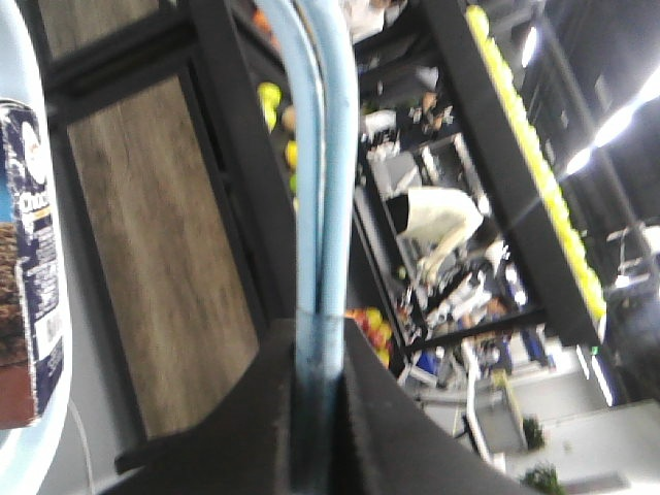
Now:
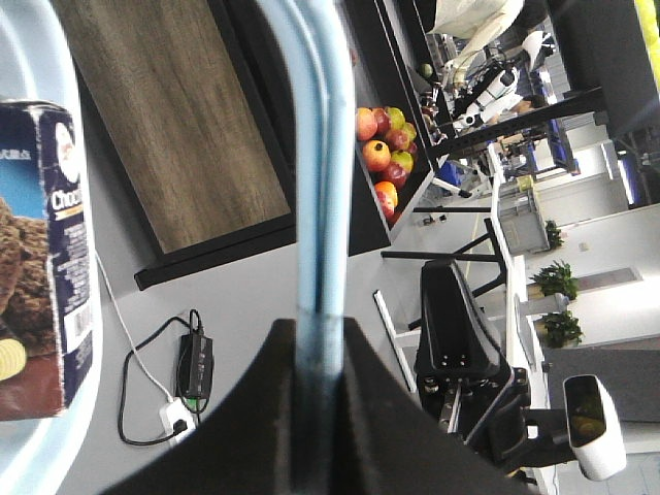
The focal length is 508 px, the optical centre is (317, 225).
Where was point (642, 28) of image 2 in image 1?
[569, 264]
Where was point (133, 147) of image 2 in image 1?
[137, 336]
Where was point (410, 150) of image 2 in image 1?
[387, 348]
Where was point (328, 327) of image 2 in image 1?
moved
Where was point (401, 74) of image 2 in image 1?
[377, 279]
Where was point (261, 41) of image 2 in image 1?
[263, 256]
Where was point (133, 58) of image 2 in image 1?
[152, 260]
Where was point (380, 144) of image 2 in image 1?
hidden
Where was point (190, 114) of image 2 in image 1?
[194, 310]
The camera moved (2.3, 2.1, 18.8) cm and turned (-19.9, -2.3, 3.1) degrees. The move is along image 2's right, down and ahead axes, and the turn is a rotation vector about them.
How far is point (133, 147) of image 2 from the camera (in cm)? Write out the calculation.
In image 1: (137, 336)
Lens distortion: small
With the camera's turn undone = (137, 336) rotated by (19.9, 2.3, -3.1) degrees = (164, 166)
Shift in x = 164 - 133 = 31 px
Pixels from centre = 164 - 317 = -153 px
Depth = (focal length * move right - pixels from centre * move ahead) / shift = (508 * 2.3 - (-153) * 18.8) / 31 = (1168.4 - (-2876.4)) / 31 = 4044.8 / 31 = 130.5 cm
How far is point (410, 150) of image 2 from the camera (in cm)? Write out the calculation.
In image 1: (387, 348)
Lens distortion: small
With the camera's turn undone = (387, 348) rotated by (19.9, 2.3, -3.1) degrees = (408, 165)
Shift in y = 165 - 150 = 15 px
Pixels from centre = 165 - 225 = -60 px
Depth = (focal length * move down - pixels from centre * move ahead) / shift = (508 * 2.1 - (-60) * 18.8) / 15 = (1066.8 - (-1128)) / 15 = 2194.8 / 15 = 146.3 cm
